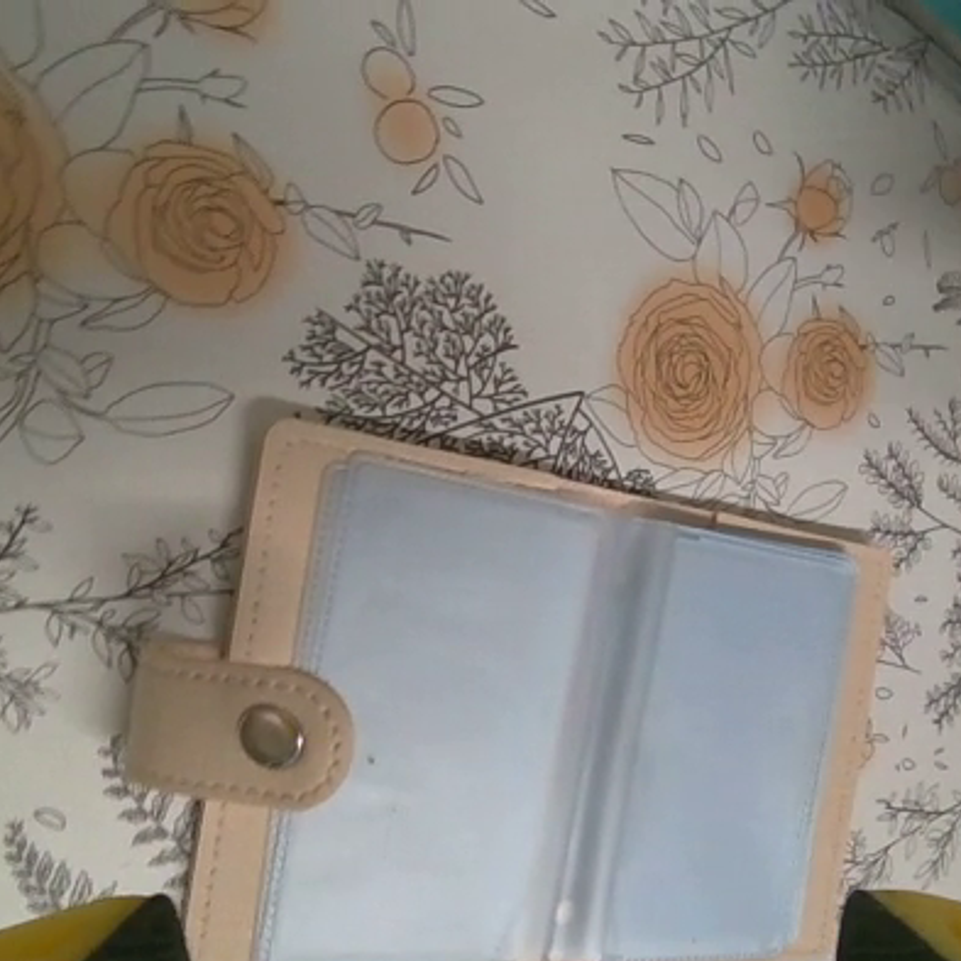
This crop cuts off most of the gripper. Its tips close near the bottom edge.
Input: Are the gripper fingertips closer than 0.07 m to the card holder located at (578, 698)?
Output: no
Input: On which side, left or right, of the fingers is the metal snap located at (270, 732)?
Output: I'd say left.
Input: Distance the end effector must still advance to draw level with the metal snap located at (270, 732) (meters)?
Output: Around 0.048 m forward.
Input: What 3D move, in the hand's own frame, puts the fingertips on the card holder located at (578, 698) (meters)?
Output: The gripper should go 0.015 m right, 0.033 m down and 0.096 m forward.
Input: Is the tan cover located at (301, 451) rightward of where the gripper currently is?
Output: no
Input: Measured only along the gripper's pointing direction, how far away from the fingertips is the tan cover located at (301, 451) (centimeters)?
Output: Looks like 8.6 cm.
